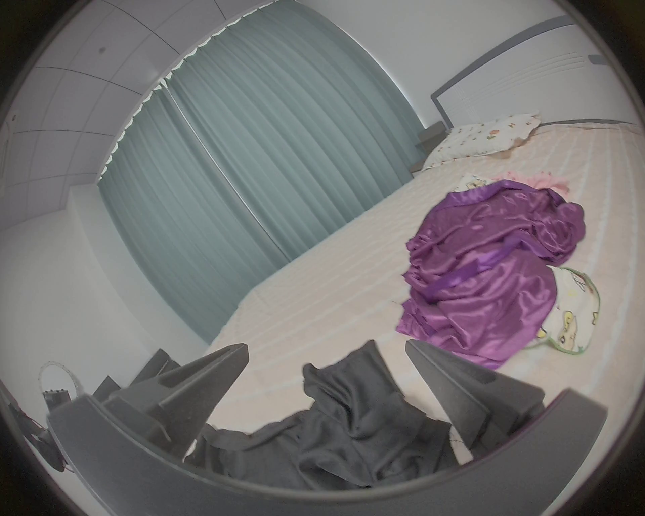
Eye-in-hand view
Depth comparison between the spot at pixel [165, 247] and the spot at pixel [190, 145]: which is farther?
The spot at pixel [165, 247].
Depth comparison between the spot at pixel [250, 382] and the spot at pixel [287, 99]: which is farther?
The spot at pixel [287, 99].
Depth comparison between the spot at pixel [458, 214] and the spot at pixel [219, 174]: which is farther?
The spot at pixel [219, 174].
